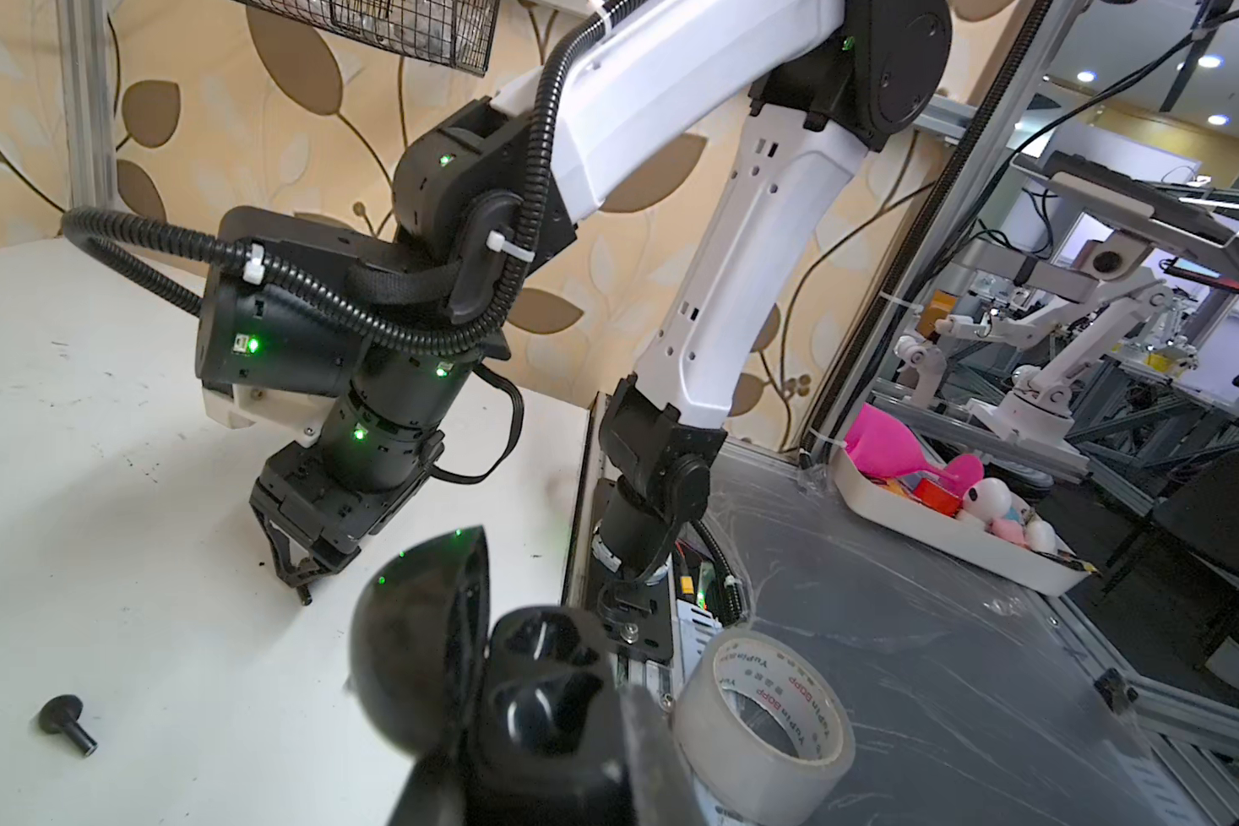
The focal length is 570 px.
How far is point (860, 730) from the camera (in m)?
0.406
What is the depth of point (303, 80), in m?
0.689
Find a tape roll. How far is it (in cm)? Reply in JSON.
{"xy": [766, 782], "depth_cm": 31.6}
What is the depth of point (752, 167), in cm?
35.5
